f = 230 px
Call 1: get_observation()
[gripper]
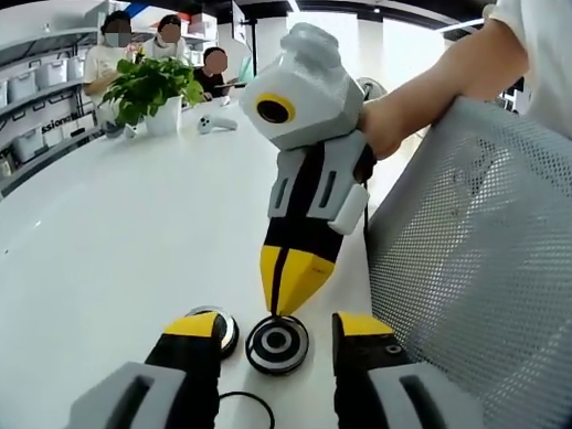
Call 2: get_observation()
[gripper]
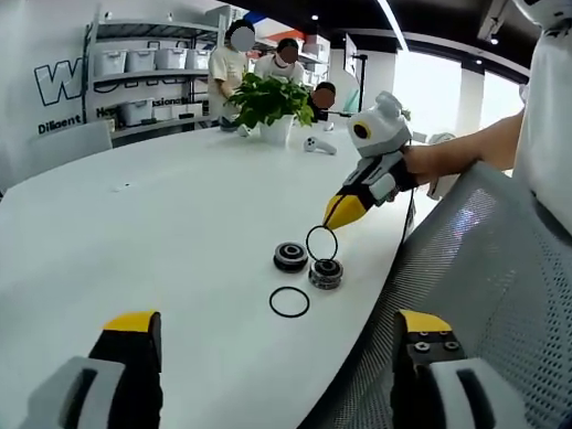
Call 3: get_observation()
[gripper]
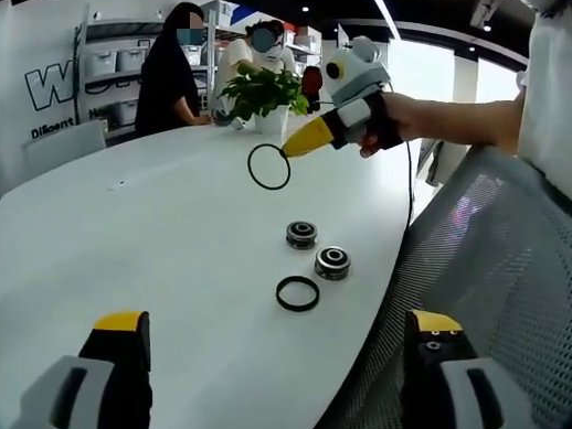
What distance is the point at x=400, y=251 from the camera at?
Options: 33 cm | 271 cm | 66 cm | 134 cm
33 cm
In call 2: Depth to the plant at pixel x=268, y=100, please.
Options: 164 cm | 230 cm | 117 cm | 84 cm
84 cm
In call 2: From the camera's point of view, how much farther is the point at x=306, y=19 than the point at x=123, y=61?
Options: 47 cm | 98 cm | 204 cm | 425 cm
204 cm
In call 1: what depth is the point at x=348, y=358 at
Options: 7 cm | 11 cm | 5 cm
7 cm
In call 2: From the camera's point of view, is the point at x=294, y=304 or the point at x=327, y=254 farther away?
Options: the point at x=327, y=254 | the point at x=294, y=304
the point at x=327, y=254
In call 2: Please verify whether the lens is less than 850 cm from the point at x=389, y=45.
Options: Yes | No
Yes
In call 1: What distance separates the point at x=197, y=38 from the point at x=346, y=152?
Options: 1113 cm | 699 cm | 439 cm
439 cm
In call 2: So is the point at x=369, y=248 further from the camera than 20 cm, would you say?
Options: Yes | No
Yes
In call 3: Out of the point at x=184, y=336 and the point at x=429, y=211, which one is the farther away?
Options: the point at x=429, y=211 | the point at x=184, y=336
the point at x=429, y=211
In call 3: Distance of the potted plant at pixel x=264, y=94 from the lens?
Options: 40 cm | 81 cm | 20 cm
81 cm
